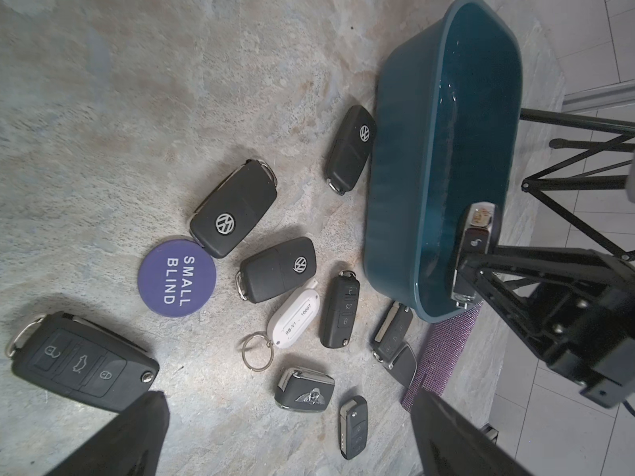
Prompt: From this vantage point, how far off is the storage box at pixel column 398, row 172 (mm)?
Response: about 233 mm

Prompt: quick q: the point at column 198, row 130 farther from cam than the desk at pixel column 44, row 165?
Response: yes

Prompt: Need to know how much deeper the point at column 540, row 253 is than the purple chip at pixel column 176, row 275. Answer in mm.
Response: about 72 mm

Prompt: Camera-wise, the car key at pixel column 474, row 247 or the point at column 536, row 37, which is closer?
Response: the car key at pixel column 474, row 247

Prompt: Let me know the depth of the loose keys at pixel column 232, row 210. Answer in mm.
Response: about 164 mm

Prompt: Camera-to-point at column 64, row 122 range (mm)?
Response: about 119 mm

Prompt: For the point at column 455, row 188 and the point at column 6, row 178, which is farther from the camera?
Response: the point at column 455, row 188

Prompt: quick q: the point at column 470, row 25 under 100 mm from the cam?
Response: no

